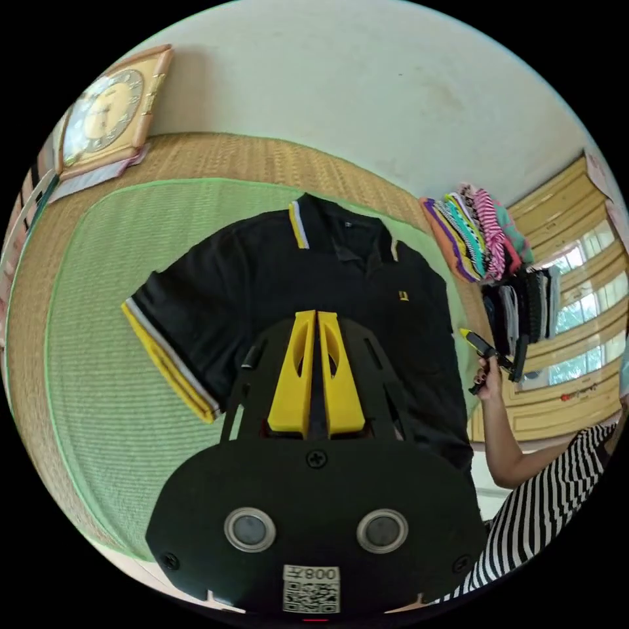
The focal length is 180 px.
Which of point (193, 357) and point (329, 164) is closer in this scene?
point (193, 357)

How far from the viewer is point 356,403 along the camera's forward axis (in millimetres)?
69

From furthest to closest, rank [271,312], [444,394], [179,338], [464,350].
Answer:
[464,350], [444,394], [271,312], [179,338]

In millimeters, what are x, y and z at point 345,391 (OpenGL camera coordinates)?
(11, -30, -73)

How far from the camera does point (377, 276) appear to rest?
0.362 metres

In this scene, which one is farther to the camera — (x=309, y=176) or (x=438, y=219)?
(x=438, y=219)

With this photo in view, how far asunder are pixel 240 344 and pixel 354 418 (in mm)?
186

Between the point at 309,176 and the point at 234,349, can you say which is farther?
the point at 309,176

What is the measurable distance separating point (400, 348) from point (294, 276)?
23.9cm

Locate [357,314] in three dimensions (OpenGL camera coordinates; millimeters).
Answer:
(66, 11, -311)

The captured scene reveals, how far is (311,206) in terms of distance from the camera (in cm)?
30.7

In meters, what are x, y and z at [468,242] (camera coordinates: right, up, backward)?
(0.570, 0.298, -0.528)

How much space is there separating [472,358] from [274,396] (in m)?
0.722

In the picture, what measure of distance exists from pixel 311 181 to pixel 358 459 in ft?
1.630

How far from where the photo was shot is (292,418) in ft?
0.209

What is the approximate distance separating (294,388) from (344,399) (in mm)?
21

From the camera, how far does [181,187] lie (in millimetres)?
224

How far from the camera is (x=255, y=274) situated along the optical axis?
24.8 centimetres

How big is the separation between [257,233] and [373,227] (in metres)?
0.281

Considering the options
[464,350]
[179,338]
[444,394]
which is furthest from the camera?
[464,350]

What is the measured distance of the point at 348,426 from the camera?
0.201 feet

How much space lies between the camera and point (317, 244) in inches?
12.24

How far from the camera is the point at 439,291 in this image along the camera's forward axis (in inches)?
18.63
